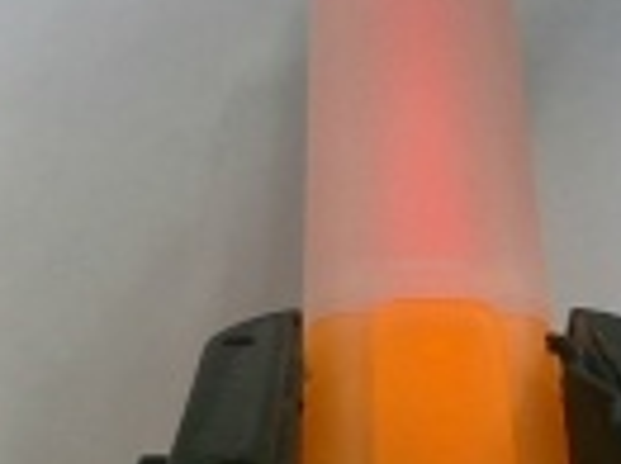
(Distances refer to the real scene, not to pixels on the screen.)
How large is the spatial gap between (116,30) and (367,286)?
0.131m

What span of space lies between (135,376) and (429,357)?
83 mm

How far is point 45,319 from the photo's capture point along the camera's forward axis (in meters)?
0.167

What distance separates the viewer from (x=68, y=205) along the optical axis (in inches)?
7.11

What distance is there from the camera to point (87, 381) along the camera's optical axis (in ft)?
0.522

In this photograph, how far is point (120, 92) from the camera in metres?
0.197

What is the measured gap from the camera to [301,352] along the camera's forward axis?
0.092 metres

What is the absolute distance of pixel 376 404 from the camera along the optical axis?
0.084 m

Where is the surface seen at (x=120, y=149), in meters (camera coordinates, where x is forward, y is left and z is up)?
(0.188, 0.034, 0.014)

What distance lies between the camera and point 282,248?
0.174 meters

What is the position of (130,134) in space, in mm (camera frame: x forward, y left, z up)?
(190, 32, 17)

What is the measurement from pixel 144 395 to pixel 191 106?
6.0cm

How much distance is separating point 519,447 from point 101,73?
13.8cm

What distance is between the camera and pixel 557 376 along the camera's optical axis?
0.290 ft

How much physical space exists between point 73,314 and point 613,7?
0.121m

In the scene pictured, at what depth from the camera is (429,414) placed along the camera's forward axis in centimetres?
8.3

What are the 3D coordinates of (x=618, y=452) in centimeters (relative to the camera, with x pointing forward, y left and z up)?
(7.4, -2.3, -1.6)
